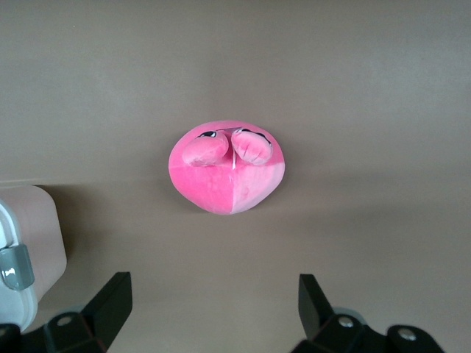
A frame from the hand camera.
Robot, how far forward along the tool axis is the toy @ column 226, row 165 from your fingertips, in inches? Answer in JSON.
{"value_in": 8.9}
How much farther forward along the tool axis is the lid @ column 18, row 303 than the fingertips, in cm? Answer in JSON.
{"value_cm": 23.5}
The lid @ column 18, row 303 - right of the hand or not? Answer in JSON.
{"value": false}
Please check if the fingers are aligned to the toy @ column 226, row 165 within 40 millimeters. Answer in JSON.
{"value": false}
